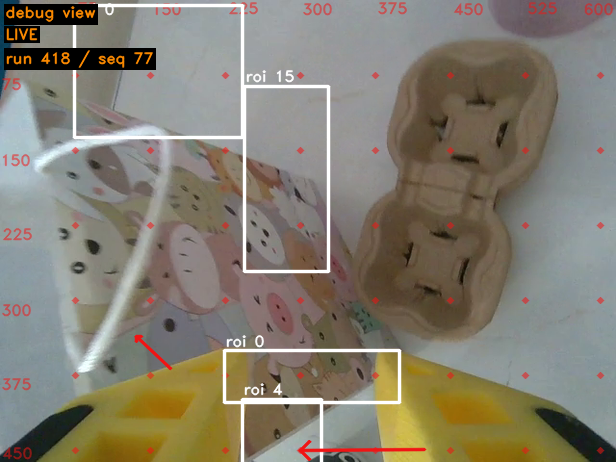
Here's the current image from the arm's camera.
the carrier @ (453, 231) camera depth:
29.4cm
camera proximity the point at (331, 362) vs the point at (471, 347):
the point at (331, 362)
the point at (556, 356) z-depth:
28.1cm
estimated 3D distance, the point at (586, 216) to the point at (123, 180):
31.4cm
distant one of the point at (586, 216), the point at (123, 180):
the point at (586, 216)
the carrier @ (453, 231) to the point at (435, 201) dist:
3.7cm
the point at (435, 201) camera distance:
27.2cm
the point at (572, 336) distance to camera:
27.7cm
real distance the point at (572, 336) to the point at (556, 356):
1.9cm
